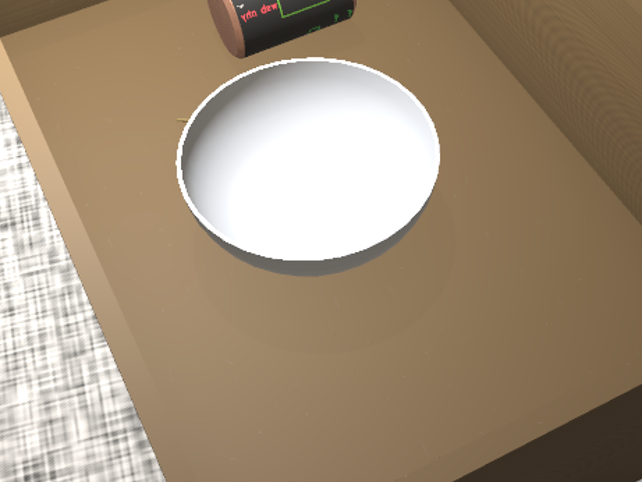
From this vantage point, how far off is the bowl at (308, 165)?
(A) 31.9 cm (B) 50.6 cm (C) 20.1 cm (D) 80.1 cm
(D) 80.1 cm
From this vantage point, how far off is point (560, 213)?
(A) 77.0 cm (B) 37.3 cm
(A) 77.0 cm
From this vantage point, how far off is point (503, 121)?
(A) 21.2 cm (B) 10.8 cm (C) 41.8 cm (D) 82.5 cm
(D) 82.5 cm
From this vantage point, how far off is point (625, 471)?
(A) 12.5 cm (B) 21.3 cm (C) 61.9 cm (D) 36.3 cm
(C) 61.9 cm
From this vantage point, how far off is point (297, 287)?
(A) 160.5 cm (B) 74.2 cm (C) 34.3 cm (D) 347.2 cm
(B) 74.2 cm
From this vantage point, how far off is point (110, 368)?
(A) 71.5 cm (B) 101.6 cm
(A) 71.5 cm
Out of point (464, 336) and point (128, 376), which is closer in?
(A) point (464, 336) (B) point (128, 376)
(B) point (128, 376)
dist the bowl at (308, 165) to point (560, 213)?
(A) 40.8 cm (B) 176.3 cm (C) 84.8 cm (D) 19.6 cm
(D) 19.6 cm
